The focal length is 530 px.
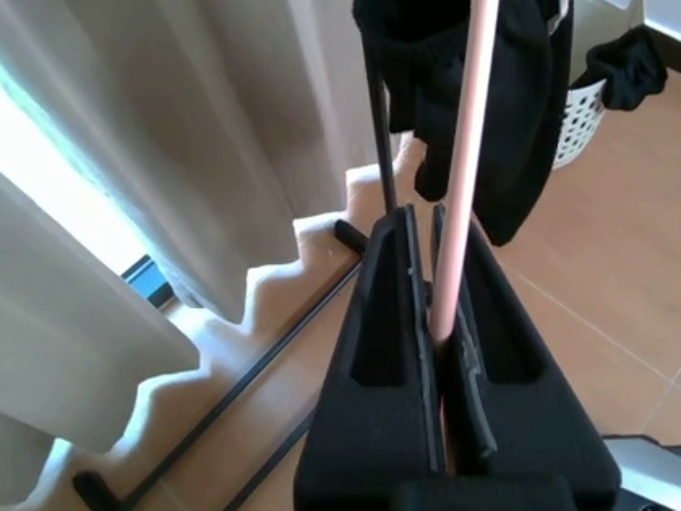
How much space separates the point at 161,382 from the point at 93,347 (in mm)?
271

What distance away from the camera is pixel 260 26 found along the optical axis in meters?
0.759

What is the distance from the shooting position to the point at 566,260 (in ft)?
3.898

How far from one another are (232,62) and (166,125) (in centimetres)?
13.4

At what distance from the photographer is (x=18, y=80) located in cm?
59.2

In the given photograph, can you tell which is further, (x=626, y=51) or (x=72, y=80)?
(x=626, y=51)

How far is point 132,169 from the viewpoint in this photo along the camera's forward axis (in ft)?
2.478

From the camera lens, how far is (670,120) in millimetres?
1345

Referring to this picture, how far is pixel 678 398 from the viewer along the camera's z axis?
999mm

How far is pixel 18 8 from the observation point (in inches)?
22.02

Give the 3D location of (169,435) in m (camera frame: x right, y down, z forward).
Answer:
(-0.351, 0.372, 1.120)

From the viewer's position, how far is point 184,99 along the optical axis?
2.527 feet

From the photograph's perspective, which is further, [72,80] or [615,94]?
[615,94]

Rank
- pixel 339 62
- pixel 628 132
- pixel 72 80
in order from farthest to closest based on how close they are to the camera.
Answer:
pixel 628 132 → pixel 339 62 → pixel 72 80

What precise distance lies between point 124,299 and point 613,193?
3.670 ft

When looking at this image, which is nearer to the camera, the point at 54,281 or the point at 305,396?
the point at 54,281

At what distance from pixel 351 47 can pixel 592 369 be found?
0.794 metres

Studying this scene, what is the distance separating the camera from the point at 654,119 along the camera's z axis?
53.42 inches

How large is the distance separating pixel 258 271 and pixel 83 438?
48.6 centimetres

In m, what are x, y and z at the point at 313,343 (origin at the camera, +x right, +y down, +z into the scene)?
(-0.057, 0.191, 1.164)

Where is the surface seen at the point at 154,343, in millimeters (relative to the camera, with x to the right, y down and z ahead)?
(-348, 165, 1025)

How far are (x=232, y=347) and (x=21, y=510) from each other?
0.503 m

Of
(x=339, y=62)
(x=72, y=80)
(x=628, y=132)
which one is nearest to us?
(x=72, y=80)
